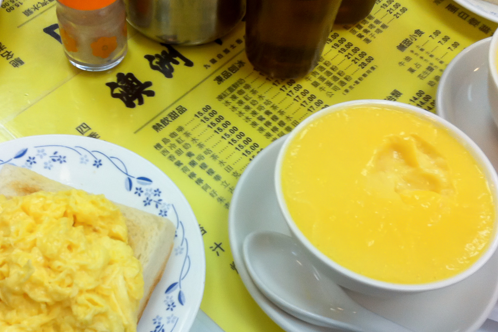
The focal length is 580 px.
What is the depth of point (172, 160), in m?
0.397
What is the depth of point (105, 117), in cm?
41.3
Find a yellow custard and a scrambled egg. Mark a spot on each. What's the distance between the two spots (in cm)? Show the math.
Yellow custard: pixel (388, 194), depth ≈ 28.3 cm
Scrambled egg: pixel (45, 279), depth ≈ 28.3 cm
Offset across the image ≈ 17.1 cm
Depth offset = 28.3 − 28.3 = 0.0 cm
Distance = √(offset across the image² + depth offset²) = √(17.1² + 0.0²) = 17.1 cm
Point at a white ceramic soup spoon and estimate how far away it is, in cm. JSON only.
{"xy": [333, 302], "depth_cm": 31.1}
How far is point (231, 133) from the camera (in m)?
0.407
